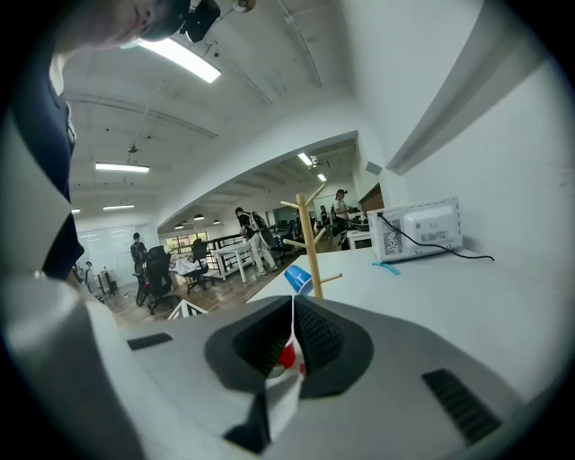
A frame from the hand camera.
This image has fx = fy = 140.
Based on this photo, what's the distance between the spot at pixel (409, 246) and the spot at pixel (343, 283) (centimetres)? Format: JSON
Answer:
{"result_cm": 34.2}
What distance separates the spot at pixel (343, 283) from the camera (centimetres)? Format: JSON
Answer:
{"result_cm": 50.1}
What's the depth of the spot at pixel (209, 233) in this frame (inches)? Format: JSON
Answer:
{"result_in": 182.4}
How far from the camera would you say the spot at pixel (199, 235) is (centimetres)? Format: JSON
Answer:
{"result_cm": 442.4}
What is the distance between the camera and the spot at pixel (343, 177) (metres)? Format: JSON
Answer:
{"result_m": 4.741}
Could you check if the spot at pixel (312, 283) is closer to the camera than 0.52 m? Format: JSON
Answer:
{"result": true}
